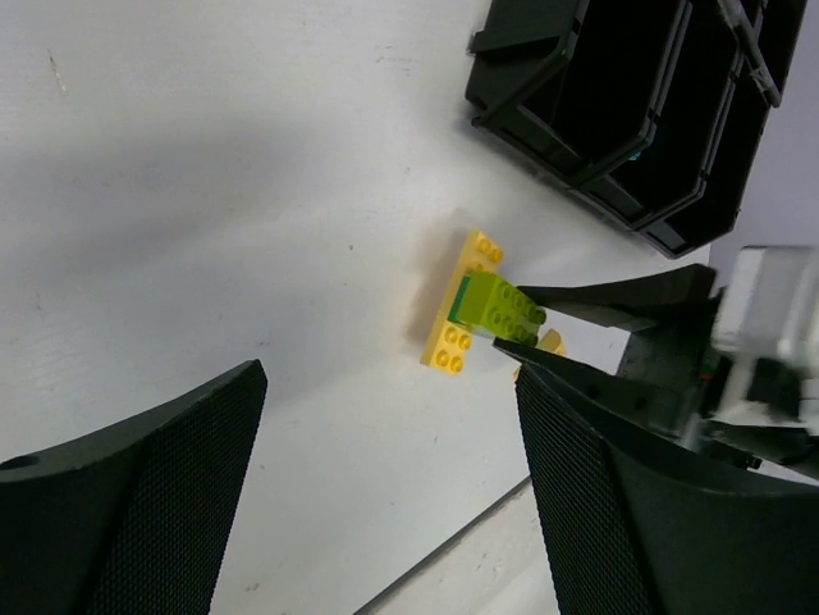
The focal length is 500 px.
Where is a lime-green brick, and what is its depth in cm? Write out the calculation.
Location: (490, 304)
Edge pixels: (491, 332), (509, 284)
Size in pixels = √((509 - 491)² + (332 - 284)²) = 51 px
Physical size ≈ 3.0 cm
Depth = focal length × physical size / size in pixels = 500 × 3.0 / 51 = 29.4 cm
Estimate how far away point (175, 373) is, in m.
0.251
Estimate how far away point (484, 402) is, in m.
0.430
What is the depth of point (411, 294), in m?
0.345
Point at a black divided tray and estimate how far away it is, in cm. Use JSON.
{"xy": [637, 99], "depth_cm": 35.9}
